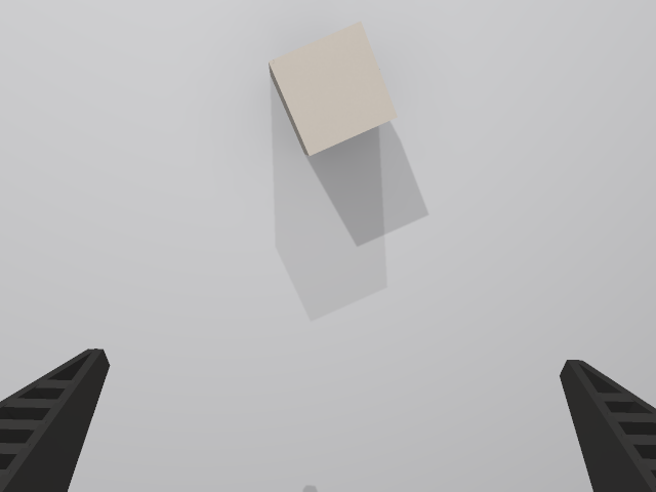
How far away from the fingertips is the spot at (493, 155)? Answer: 11.9cm.
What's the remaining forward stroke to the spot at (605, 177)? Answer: 10.4cm.
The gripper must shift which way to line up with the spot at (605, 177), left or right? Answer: Right.
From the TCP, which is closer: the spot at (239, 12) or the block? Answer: The block.
